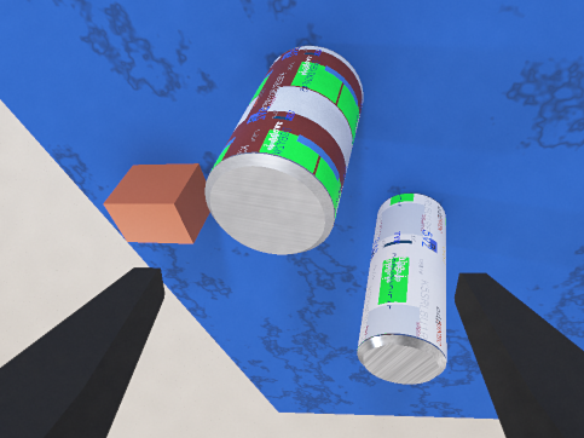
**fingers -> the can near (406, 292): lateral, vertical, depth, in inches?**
Right: 2 in; down: 4 in; forward: 5 in.

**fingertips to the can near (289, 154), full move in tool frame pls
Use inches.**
Left: 0 in; up: 0 in; forward: 4 in.

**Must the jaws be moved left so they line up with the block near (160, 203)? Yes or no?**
Yes.

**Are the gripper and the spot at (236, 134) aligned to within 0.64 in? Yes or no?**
No.

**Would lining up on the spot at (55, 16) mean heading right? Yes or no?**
No.

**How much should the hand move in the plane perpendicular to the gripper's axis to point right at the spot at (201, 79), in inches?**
Left: 3 in; up: 1 in.

